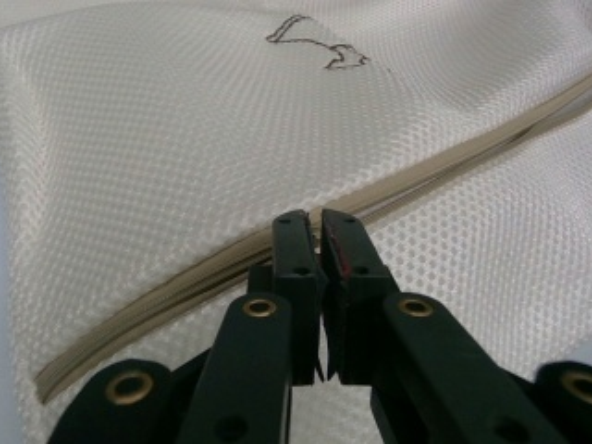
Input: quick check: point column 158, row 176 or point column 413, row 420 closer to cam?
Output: point column 413, row 420
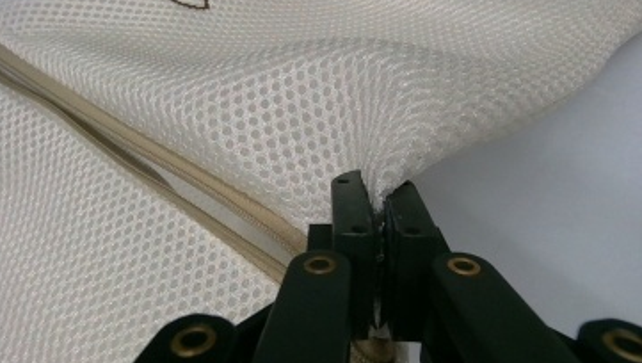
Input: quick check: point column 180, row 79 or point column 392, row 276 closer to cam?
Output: point column 392, row 276
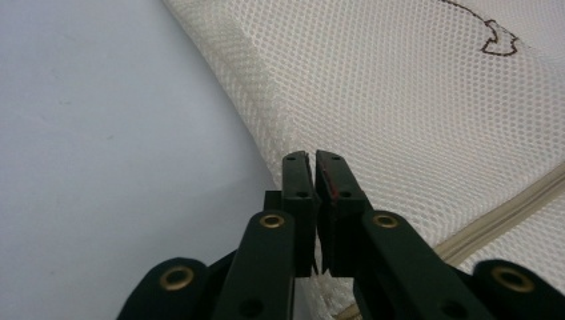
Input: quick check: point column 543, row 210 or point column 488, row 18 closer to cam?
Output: point column 543, row 210
